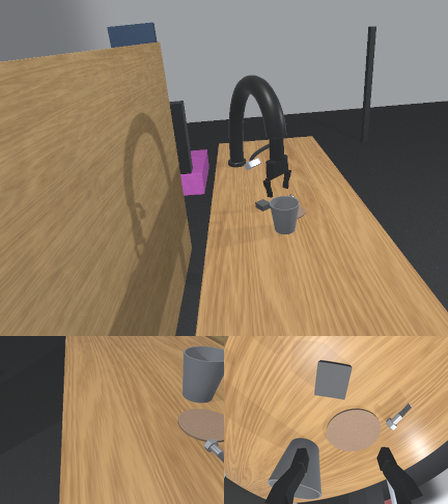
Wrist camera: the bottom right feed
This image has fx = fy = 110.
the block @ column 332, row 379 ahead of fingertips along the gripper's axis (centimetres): 5.4
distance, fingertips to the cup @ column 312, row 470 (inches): 2.9
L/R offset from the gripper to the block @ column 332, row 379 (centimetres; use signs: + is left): +1.2
